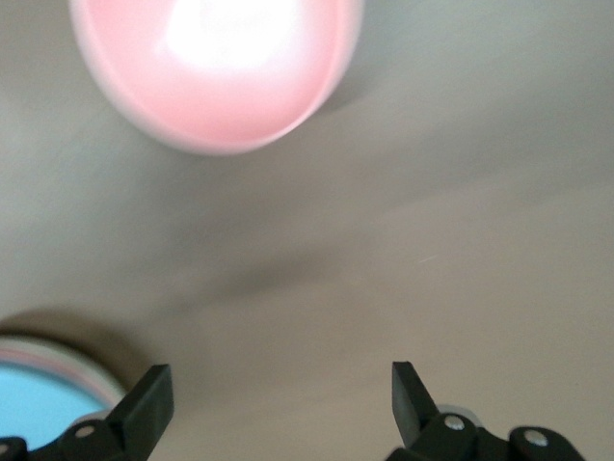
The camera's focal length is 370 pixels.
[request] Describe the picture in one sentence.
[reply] A close view from a gripper shows a shiny pink rounded object at the top, a round light-blue item with a pale rim at the lower left, and two black gripper fingers over a plain grey-beige surface.
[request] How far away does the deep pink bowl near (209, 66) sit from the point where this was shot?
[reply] 0.229 metres
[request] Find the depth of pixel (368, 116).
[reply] 0.252 metres
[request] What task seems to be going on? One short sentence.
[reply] The gripper seems to be moving with open fingers near round, bowl-like items, perhaps to pick one up, but the exact task isn't clear.
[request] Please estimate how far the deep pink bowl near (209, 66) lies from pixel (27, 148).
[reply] 0.151 metres
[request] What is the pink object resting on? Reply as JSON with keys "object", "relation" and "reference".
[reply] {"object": "pink rounded object", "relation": "on", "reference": "grey-beige surface"}
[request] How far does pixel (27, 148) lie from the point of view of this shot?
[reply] 0.266 metres
